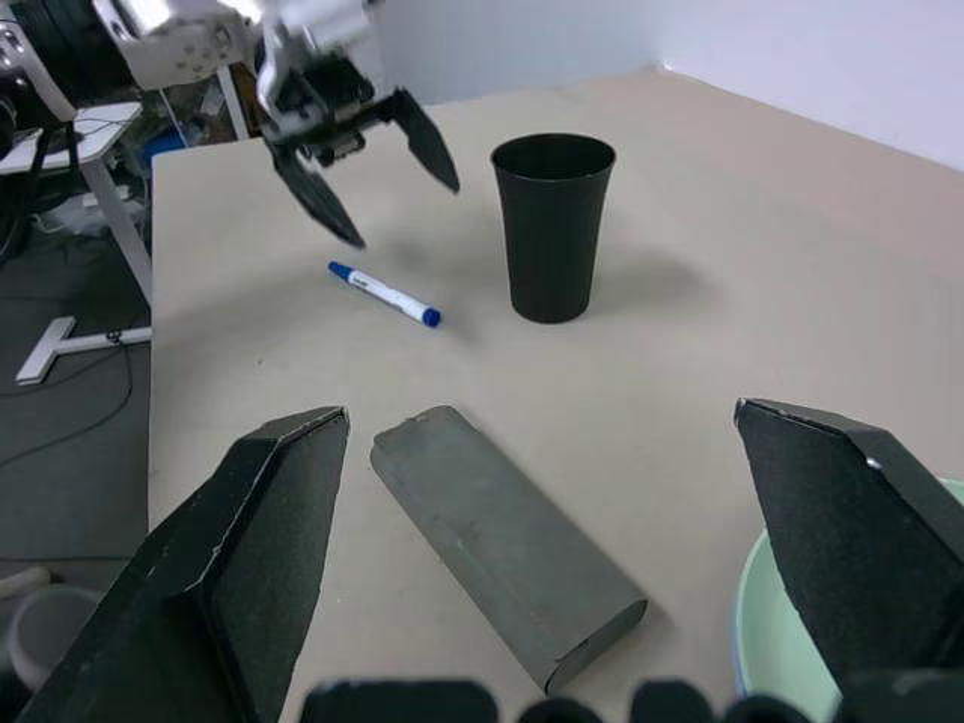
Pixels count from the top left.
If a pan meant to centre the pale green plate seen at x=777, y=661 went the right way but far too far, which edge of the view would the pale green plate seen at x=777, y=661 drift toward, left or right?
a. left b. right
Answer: a. left
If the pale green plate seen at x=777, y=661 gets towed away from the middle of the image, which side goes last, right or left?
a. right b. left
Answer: b. left
